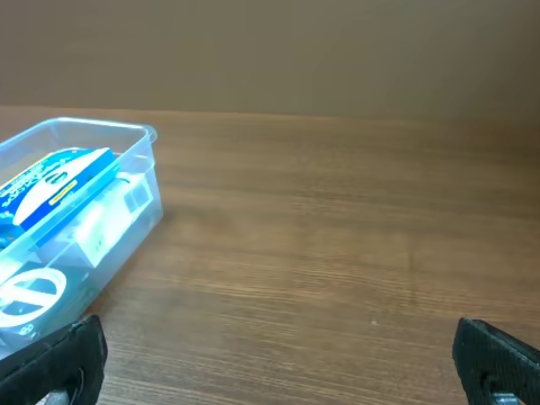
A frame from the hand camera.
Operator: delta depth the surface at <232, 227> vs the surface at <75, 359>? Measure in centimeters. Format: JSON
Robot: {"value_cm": 30.5}
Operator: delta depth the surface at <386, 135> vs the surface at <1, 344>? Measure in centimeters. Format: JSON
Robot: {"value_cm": 27.0}
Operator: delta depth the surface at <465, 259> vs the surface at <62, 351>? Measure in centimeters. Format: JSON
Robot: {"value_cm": 25.8}
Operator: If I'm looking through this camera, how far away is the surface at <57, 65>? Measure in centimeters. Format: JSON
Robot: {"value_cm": 64.1}
